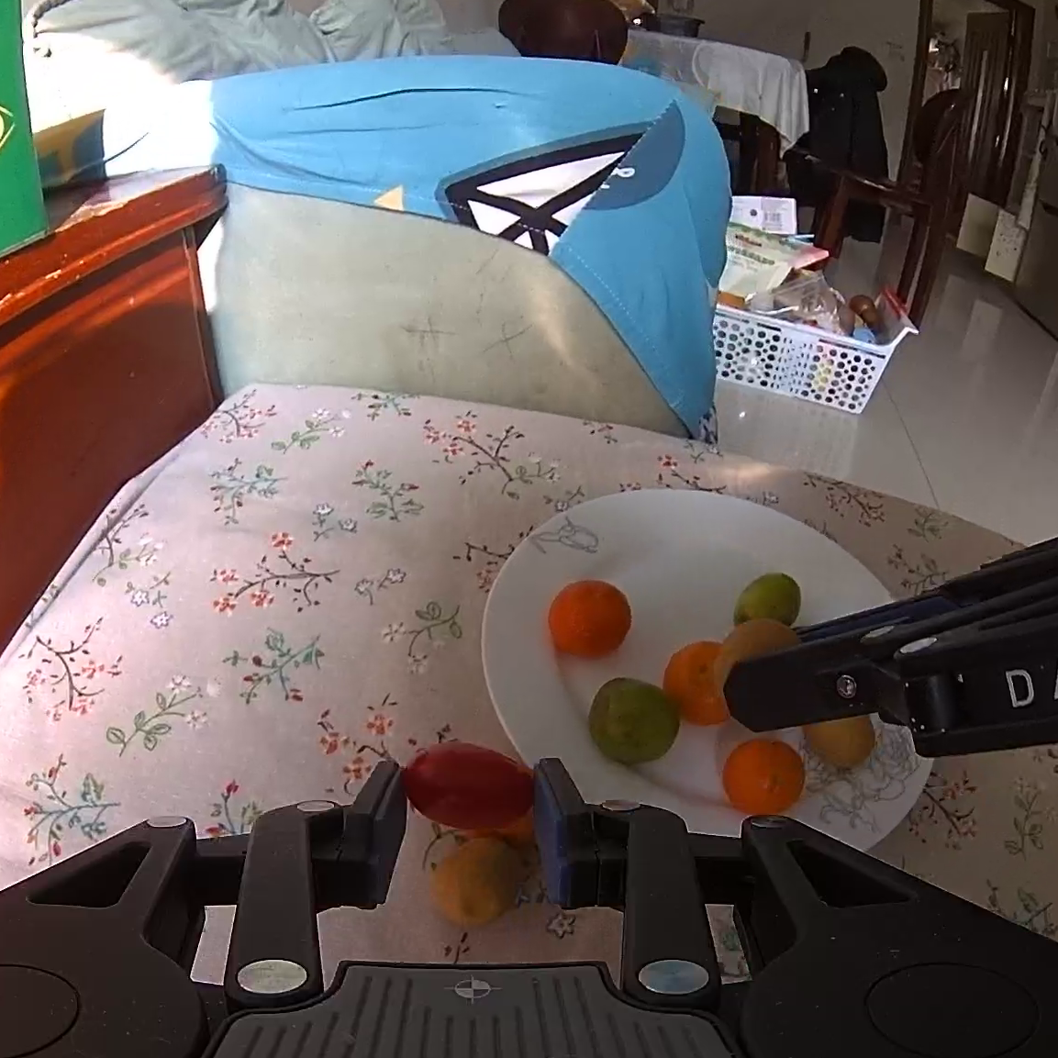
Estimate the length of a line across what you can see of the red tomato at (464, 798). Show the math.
True size ≈ 1.9 cm
Edge pixels: (457, 828), (478, 746)
Size in the image = √((478 - 457)² + (828 - 746)²) = 85 px
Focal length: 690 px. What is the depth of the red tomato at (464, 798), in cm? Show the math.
Distance = focal length · true size / size in the image = 690 · 1.9 / 85 = 15.4 cm
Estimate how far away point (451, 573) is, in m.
0.31
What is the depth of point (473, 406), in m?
0.40
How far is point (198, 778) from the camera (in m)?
0.24
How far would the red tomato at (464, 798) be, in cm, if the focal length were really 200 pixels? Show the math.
Distance = focal length · true size / size in the image = 200 · 1.9 / 85 = 4.5 cm
